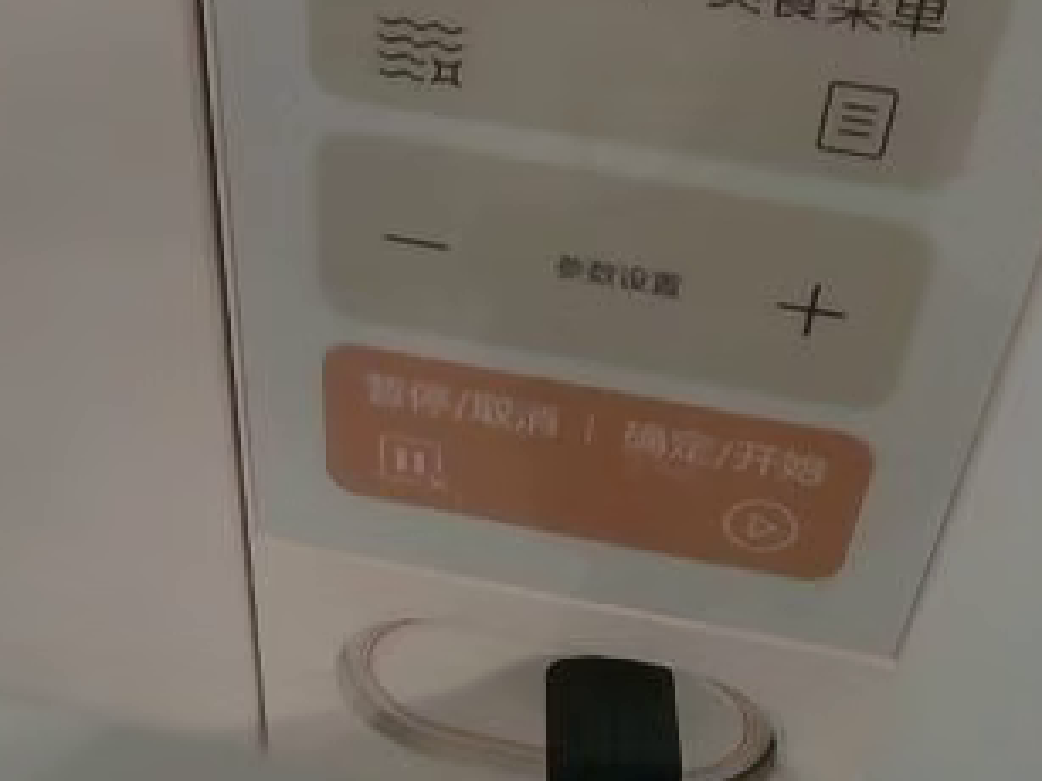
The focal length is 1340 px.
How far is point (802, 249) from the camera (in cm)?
12.3
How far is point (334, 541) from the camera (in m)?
0.16
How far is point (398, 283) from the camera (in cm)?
13.5
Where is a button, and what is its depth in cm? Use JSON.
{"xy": [782, 300], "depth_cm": 12.7}
